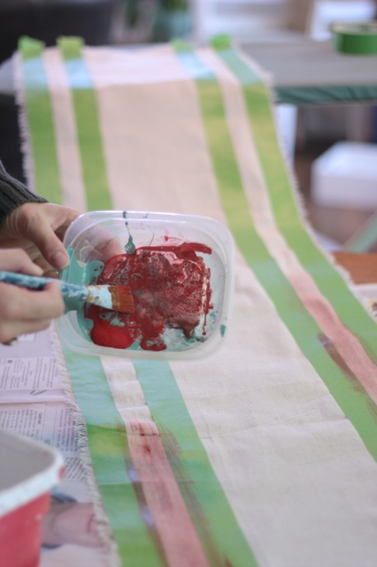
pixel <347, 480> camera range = 87 cm
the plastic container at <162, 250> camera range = 99 cm
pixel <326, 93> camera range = 129 cm
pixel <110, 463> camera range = 89 cm
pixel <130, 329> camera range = 94 cm
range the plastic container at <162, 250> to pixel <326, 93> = 40 cm
